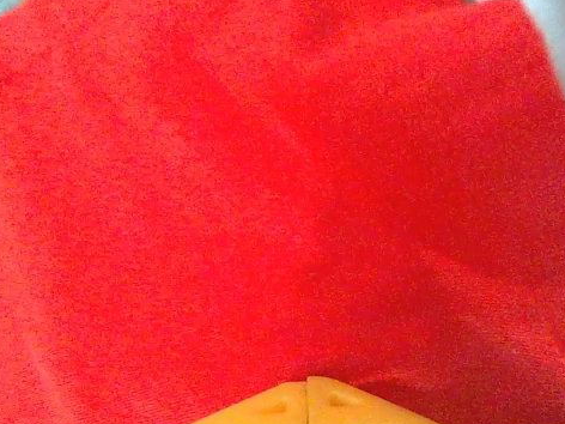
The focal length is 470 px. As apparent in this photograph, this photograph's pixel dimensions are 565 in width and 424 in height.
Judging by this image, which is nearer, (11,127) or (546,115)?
(546,115)

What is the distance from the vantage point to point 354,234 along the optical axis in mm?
95

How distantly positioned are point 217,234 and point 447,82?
2.30 inches

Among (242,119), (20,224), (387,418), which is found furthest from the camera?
(20,224)

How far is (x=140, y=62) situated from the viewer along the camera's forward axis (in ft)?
0.376

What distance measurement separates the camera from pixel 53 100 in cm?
12.9

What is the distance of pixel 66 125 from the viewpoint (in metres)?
0.127

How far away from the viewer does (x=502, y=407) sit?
0.275 ft

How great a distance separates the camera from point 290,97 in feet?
0.320

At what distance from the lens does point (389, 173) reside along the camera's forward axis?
0.090 metres

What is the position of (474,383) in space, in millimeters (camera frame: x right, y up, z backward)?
(36, -33, -86)

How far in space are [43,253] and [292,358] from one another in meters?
0.073

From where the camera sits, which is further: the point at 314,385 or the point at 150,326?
the point at 150,326

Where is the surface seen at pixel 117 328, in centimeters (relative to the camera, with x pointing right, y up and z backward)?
(-4.2, -3.0, -12.0)

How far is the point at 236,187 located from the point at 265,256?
17 millimetres

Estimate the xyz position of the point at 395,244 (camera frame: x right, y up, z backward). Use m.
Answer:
(0.023, -0.007, -0.092)

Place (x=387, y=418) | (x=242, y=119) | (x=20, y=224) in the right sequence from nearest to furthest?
1. (x=387, y=418)
2. (x=242, y=119)
3. (x=20, y=224)

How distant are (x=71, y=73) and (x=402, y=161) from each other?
0.092 meters

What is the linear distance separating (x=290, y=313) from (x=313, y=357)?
1.1cm

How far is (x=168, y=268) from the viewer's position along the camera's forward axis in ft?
0.377

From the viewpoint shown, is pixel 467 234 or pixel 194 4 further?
pixel 194 4

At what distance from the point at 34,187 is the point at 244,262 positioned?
0.213 ft

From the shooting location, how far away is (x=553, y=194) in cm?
7.9
